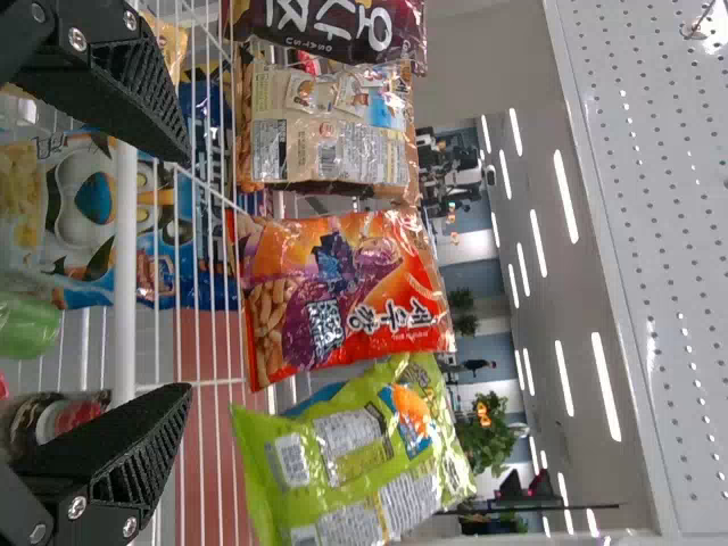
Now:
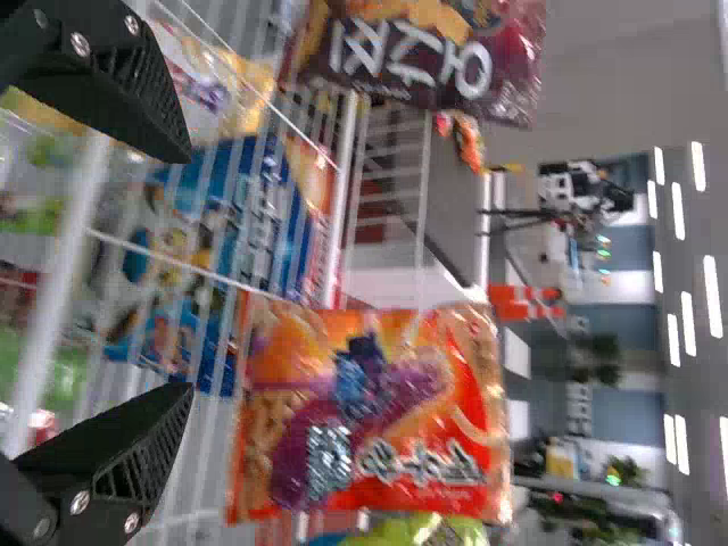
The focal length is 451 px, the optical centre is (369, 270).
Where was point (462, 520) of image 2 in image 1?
[423, 357]
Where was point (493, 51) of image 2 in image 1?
[391, 14]
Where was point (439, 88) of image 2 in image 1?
[354, 42]
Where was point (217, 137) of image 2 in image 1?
hidden
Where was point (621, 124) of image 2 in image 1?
[459, 95]
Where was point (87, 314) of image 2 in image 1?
[55, 258]
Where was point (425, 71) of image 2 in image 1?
[344, 28]
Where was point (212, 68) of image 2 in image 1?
hidden
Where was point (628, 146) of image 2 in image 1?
[466, 114]
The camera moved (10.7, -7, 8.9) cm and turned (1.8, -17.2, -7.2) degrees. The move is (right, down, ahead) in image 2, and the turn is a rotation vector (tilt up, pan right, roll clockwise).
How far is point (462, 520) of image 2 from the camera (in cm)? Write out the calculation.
In image 1: (423, 357)
Lens distortion: small
Without the rotation = (423, 357) rotated by (-1.8, 17.2, 7.2) degrees = (557, 395)
Parallax in y = 395 - 520 = -125 px
Pixels from centre = 395 - 270 = 125 px
Depth = (focal length * move down - pixels from centre * move ahead) / parallax = (451 * (-7) - 125 * 8.9) / (-125) = (-3157 - 1112.5) / (-125) = -4269.5 / (-125) = 34.2 cm
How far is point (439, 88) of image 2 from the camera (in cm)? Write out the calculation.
In image 1: (354, 42)
Lens distortion: small
Without the rotation = (354, 42) rotated by (-1.8, 17.2, 7.2) degrees = (521, 58)
Parallax in x = 521 - 439 = 82 px
Pixels from centre = 521 - 369 = 152 px
Depth = (focal length * move right - pixels from centre * move ahead) / parallax = (451 * 10.7 - 152 * 8.9) / 82 = (4825.7 - 1352.8) / 82 = 3472.9 / 82 = 42.4 cm
